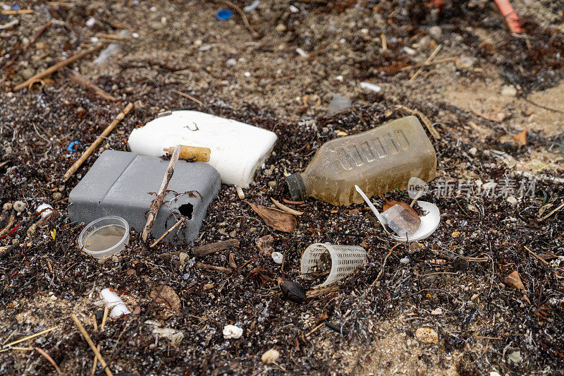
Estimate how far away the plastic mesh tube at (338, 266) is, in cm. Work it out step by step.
Opposite edges: (300, 261), (365, 261)
Physical span ≈ 36.9 cm
Span in the image = 365 - 300 = 65 px
Focal length ≈ 390 px
Distance from the camera = focal length · physical span / span in the image = 390 · 36.9 / 65 = 221.4 cm
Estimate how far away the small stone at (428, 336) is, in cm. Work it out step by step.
Opposite edges: (415, 335), (438, 335)
Physical span ≈ 11.7 cm
Span in the image = 438 - 415 = 23 px
Distance from the camera = focal length · physical span / span in the image = 390 · 11.7 / 23 = 198.4 cm
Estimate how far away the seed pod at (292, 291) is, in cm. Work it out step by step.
Opposite edges: (279, 287), (306, 296)
Physical span ≈ 15.5 cm
Span in the image = √((306 - 279)² + (296 - 287)²) = 28 px
Distance from the camera = focal length · physical span / span in the image = 390 · 15.5 / 28 = 215.9 cm
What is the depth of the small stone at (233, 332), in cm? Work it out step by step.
Opposite edges: (222, 331), (242, 331)
Physical span ≈ 10.5 cm
Span in the image = 242 - 222 = 20 px
Distance from the camera = focal length · physical span / span in the image = 390 · 10.5 / 20 = 204.8 cm
